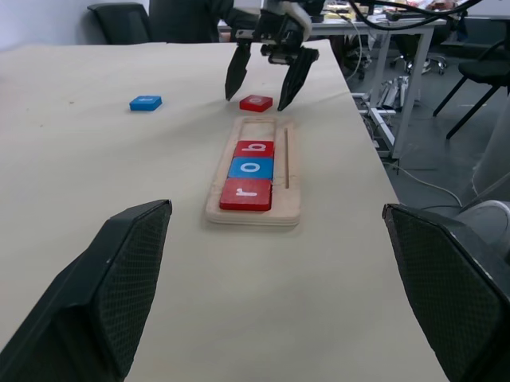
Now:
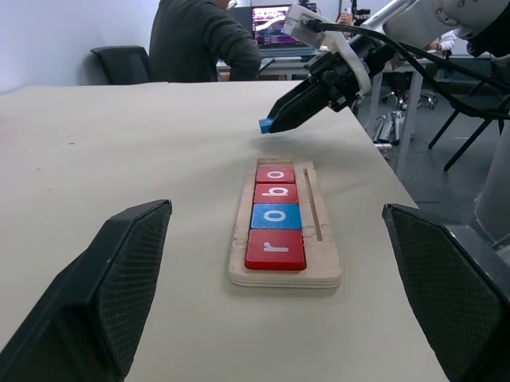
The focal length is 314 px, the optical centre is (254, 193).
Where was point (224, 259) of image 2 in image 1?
[203, 203]
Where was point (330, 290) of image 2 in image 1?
[289, 227]
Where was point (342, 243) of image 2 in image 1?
[307, 192]
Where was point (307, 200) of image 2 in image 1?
[282, 155]
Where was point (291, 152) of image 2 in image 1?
[276, 113]
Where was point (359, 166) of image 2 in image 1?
[338, 127]
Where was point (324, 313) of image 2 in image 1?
[281, 245]
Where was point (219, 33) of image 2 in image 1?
out of view
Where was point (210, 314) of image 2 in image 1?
[187, 243]
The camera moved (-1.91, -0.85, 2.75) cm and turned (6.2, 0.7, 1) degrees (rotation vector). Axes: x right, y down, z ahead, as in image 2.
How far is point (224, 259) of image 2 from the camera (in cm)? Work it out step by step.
Same point in image 1: (203, 203)
Lens distortion: small
Without the rotation = (203, 203) rotated by (-6.2, -0.7, -1) degrees = (199, 238)
Disparity in x = 199 - 224 = -25 px
Pixels from centre = 199 - 254 = -55 px
Depth = (focal length * move right - pixels from centre * move ahead) / disparity = (314 * (-1.91) - (-55) * 2.75) / (-25) = (-599.74 - (-151.25)) / (-25) = -448.49 / (-25) = 17.9 cm
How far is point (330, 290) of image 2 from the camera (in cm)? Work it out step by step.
Same point in image 1: (289, 227)
Lens distortion: small
Without the rotation = (289, 227) rotated by (-6.2, -0.7, -1) degrees = (287, 261)
Disparity in x = 287 - 330 = -43 px
Pixels from centre = 287 - 254 = 33 px
Depth = (focal length * move right - pixels from centre * move ahead) / disparity = (314 * (-1.91) - 33 * 2.75) / (-43) = (-599.74 - 90.75) / (-43) = -690.49 / (-43) = 16.1 cm
